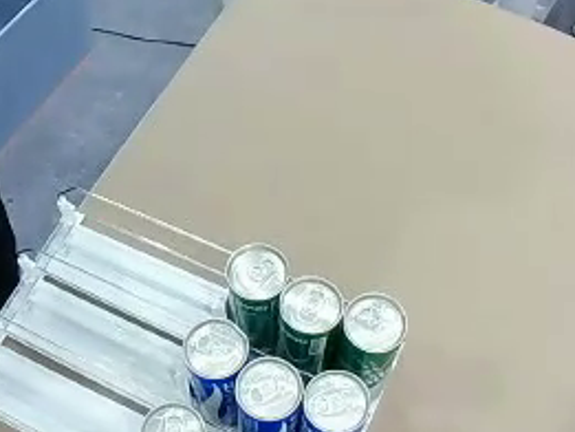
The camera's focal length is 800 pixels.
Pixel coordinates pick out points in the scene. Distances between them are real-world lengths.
How far are point <170, 175> and point <567, 336> from each other? Reply in plain English. distance from point <170, 175> to point <567, 336> is roughly 45.4 centimeters
How far are point <148, 12> and point <470, 122> from each other? Reply in plain English. distance from point <148, 12> to point <470, 122> is roughly 156.1 centimeters
How far are point <534, 181> and point <225, 120> from each other? Reply in plain English. distance from point <534, 181> to point <225, 120> is roughly 35.6 centimeters
Camera distance of point <470, 122>? Reply in plain English. The range from the camera to point <470, 122> is 90.7 centimeters.
Is point <567, 336> out past 120 centimeters from the camera? no
